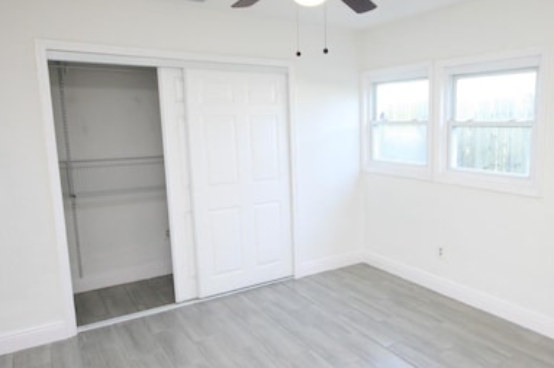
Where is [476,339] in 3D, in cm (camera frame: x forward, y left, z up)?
(293, -149, -116)

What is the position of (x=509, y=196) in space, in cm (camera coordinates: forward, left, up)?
(306, -184, -10)

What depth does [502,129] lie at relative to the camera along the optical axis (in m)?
3.14

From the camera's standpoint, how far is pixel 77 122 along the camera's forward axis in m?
4.45

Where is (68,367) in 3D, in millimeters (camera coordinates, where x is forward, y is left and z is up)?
(3148, 1376, -1246)

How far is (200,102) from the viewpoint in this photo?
3.88 meters

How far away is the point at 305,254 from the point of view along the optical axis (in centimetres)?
448

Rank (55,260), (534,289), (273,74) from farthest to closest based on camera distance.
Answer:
1. (273,74)
2. (55,260)
3. (534,289)

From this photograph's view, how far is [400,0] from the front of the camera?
326cm

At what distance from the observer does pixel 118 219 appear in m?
4.72

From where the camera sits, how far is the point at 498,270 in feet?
10.6

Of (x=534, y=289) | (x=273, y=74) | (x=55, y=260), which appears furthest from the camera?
(x=273, y=74)

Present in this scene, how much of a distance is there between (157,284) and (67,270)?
49.1 inches

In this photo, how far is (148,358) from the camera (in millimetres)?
3165

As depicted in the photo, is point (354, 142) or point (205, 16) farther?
point (354, 142)

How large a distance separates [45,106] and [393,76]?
2985 mm

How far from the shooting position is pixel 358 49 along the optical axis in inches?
176

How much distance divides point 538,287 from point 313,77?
2.82m

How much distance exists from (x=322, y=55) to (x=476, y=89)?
1.63 metres

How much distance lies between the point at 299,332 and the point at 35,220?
2.12m

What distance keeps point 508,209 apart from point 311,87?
224 cm

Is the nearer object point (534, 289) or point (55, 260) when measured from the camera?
point (534, 289)
